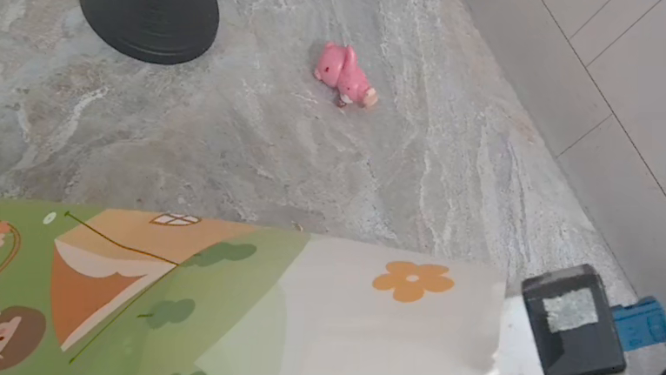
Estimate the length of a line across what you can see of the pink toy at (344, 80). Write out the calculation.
Actual span ~ 5.7 cm
Opposite edges: (326, 46), (355, 102)
Apparent span = sqrt((355 - 326)**2 + (102 - 46)**2) = 63 px
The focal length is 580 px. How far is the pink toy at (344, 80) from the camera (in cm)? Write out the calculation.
Depth = focal length * actual span / apparent span = 580 * 5.7 / 63 = 52.5 cm
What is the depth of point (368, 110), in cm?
56.1
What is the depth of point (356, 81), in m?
0.545
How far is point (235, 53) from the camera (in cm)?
52.2
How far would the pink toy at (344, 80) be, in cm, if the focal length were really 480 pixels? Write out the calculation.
Depth = focal length * actual span / apparent span = 480 * 5.7 / 63 = 43.4 cm
